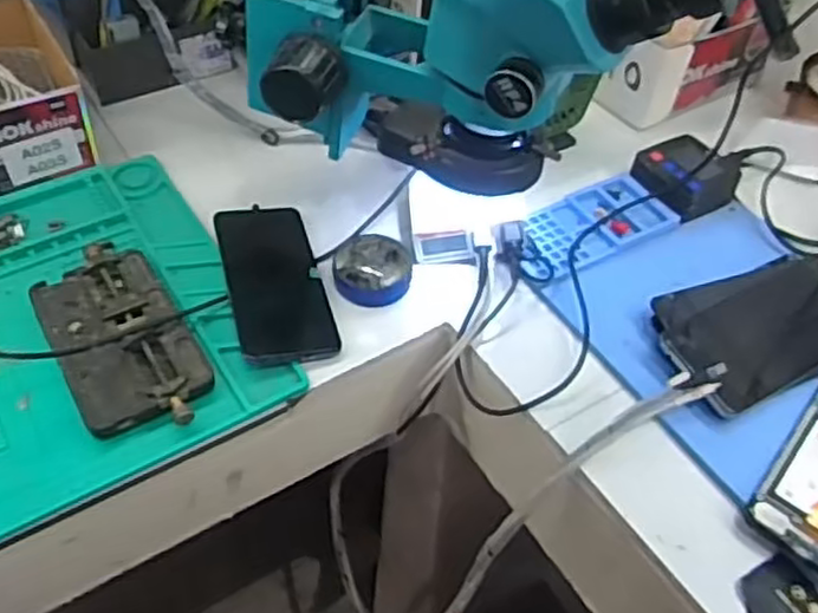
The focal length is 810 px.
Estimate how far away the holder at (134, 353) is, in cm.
58.3
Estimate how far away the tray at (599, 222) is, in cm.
68.2
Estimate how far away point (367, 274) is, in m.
0.64
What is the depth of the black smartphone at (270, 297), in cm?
62.5
